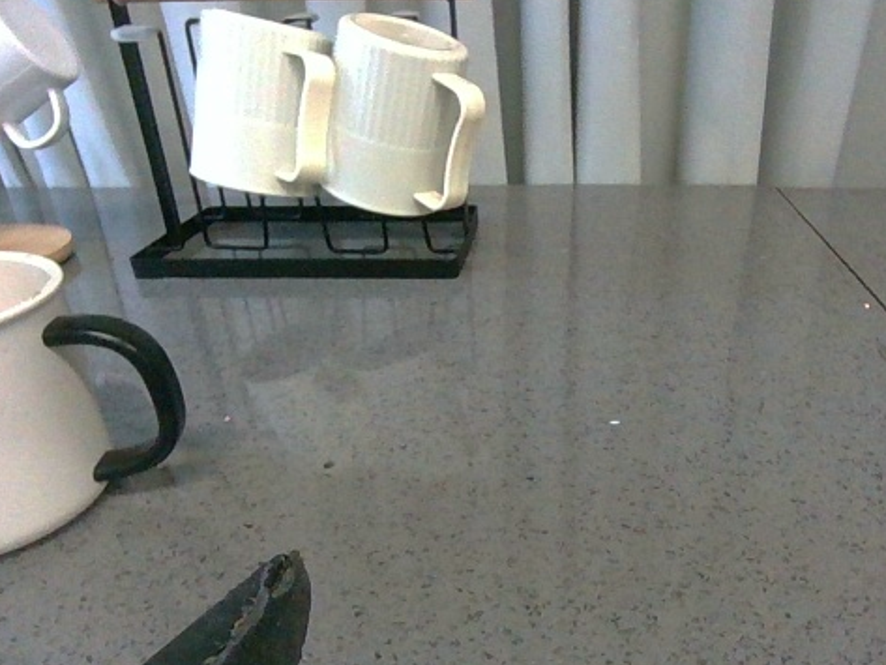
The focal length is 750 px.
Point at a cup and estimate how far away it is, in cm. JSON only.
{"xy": [2, 420], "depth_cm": 24.2}
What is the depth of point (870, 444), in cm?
32.1
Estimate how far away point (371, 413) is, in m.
0.349
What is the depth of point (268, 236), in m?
0.573
